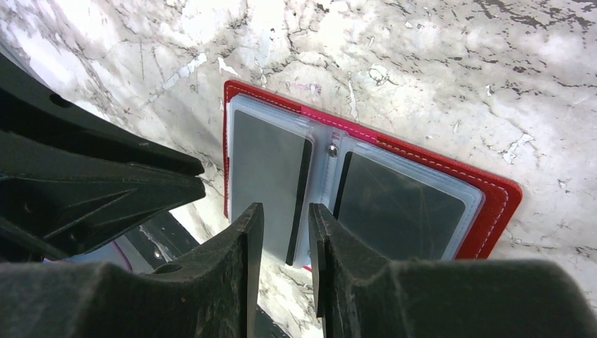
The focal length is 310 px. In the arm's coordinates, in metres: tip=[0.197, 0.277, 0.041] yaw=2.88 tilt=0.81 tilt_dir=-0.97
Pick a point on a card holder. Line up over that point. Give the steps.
Card holder: at (319, 141)
Where the gripper would land: (307, 196)
Error right in the picture ≈ 0.004 m
Error up in the picture ≈ 0.030 m
Picture right, in the arm's axes = (cos(yaw), sin(yaw)) = (cos(2.88), sin(2.88)) = (-0.966, 0.259)
Picture up, in the arm's axes = (-sin(yaw), cos(yaw)) = (-0.259, -0.966)
Move = error right · picture right + error up · picture up = 0.004 · (-0.966, 0.259) + 0.030 · (-0.259, -0.966) = (-0.012, -0.028) m
New position = tip + move = (0.197, 0.277) + (-0.012, -0.028) = (0.185, 0.249) m
Distance to move = √((-0.012)² + (-0.028)²) = 0.030 m
Lined up already (within 0.02 m)? 0.030 ≥ 0.02, so no
